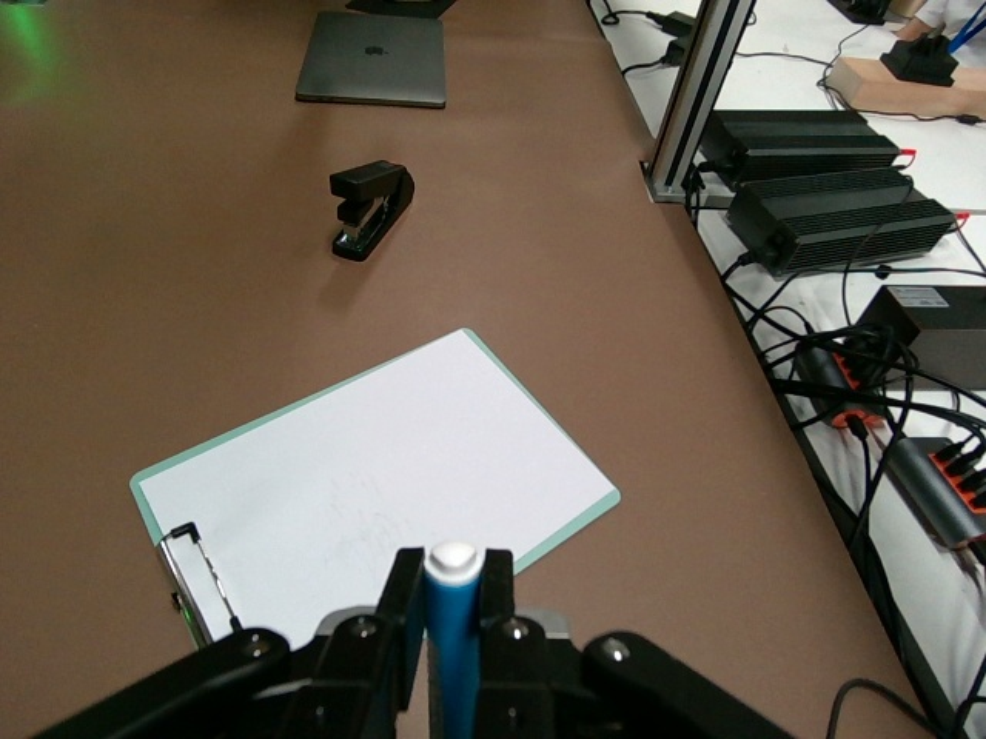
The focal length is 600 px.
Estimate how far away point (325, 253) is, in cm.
62.9
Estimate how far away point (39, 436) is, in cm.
45.6
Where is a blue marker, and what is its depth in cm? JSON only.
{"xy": [453, 565], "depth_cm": 13.8}
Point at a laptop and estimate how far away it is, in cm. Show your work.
Pixel: (385, 60)
Endpoints: (305, 55), (442, 62)
Apparent size = sqrt((442 - 305)^2 + (62 - 55)^2) = 137 px
Real size: about 20.8 cm
Depth = focal length * real size / apparent size = 600 * 20.8 / 137 = 91.1 cm
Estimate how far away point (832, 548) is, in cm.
46.8
